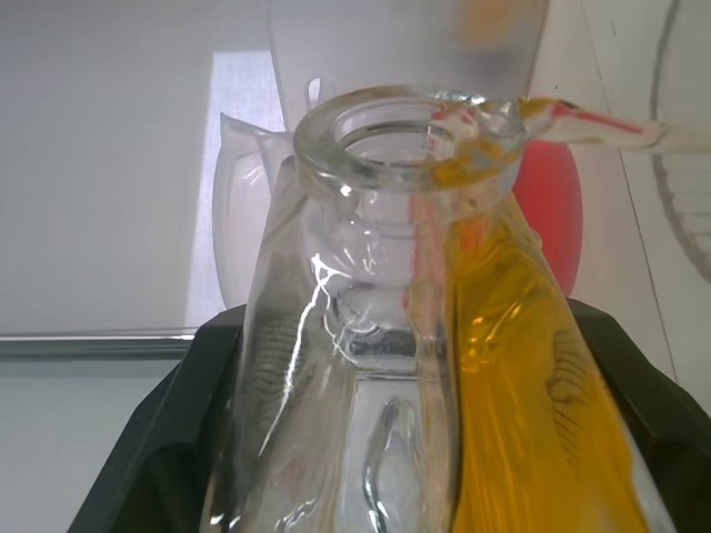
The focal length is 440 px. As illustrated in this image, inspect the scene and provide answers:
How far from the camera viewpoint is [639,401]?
0.206ft

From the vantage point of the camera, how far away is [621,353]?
0.226ft

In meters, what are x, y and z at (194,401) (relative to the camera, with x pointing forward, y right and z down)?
(0.062, -0.023, 0.019)

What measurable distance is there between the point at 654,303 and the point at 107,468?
10.69 inches

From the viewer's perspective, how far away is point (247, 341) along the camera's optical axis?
0.072 meters

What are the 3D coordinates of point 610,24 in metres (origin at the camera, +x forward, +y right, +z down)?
(0.276, 0.163, -0.154)

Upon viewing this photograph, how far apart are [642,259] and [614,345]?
0.222 meters

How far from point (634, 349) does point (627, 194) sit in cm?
23.5

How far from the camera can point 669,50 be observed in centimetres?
22.2

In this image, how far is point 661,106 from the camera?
0.229 meters

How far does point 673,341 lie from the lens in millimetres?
226

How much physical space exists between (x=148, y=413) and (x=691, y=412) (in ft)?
0.256

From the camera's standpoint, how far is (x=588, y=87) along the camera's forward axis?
1.006 ft

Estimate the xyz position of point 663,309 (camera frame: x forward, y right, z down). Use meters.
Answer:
(0.234, 0.166, 0.024)

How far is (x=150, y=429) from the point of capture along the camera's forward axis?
0.198ft

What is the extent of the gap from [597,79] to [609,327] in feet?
0.932

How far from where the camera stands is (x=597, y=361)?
0.223 feet
